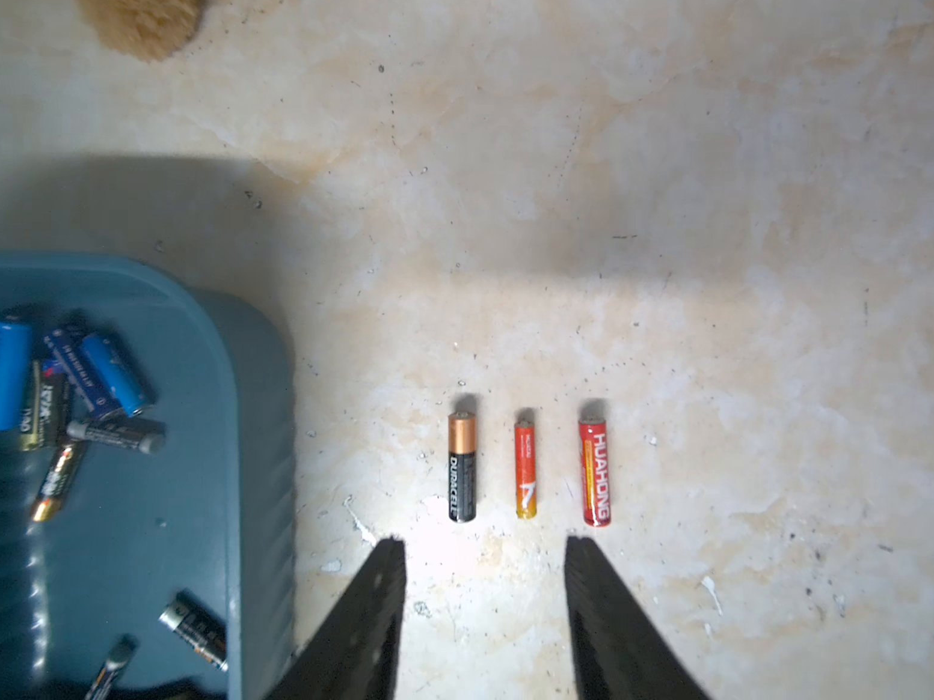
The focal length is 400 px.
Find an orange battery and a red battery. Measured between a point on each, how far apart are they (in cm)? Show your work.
Orange battery: pixel (525, 431), depth ≈ 19.7 cm
Red battery: pixel (593, 428), depth ≈ 19.3 cm
Gap in the image plane ≈ 3.2 cm
Depth gap = 19.7 - 19.3 = 0.4 cm
Total distance = √(gap in the image plane² + depth gap²) = √(3.2² + 0.4²) = 3.2 cm
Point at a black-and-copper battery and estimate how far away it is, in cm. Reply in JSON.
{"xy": [461, 420], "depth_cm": 19.5}
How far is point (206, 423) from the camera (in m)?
0.208
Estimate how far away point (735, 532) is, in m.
0.205
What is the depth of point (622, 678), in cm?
6.1
